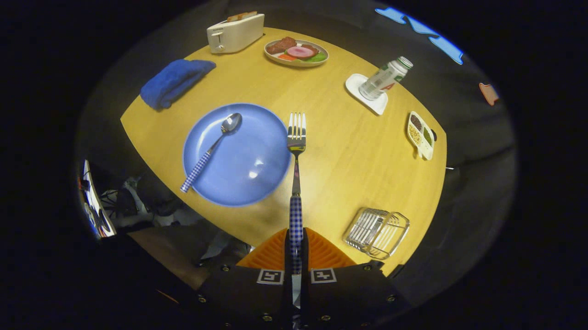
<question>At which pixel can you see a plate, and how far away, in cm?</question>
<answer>column 248, row 169, 26.3 centimetres</answer>
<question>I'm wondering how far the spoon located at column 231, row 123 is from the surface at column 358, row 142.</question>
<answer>27.1 centimetres</answer>
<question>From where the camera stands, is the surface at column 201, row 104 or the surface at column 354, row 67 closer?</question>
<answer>the surface at column 201, row 104</answer>
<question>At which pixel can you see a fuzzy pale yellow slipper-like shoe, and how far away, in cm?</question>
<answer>not in view</answer>
